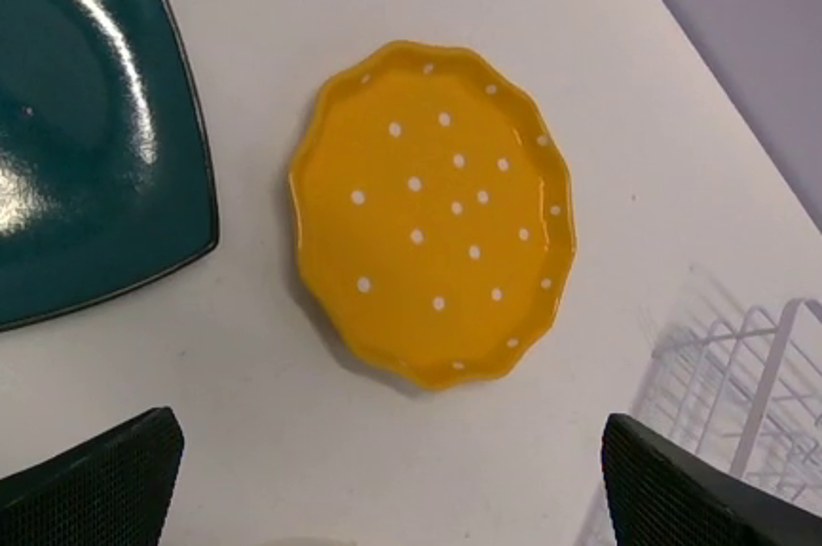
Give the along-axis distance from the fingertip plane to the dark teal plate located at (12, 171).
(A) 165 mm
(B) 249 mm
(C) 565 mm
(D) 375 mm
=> A
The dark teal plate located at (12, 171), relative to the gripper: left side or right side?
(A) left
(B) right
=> A
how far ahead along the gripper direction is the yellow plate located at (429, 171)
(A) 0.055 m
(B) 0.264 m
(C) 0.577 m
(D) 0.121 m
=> B
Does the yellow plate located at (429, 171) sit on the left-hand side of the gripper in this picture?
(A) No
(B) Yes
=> A
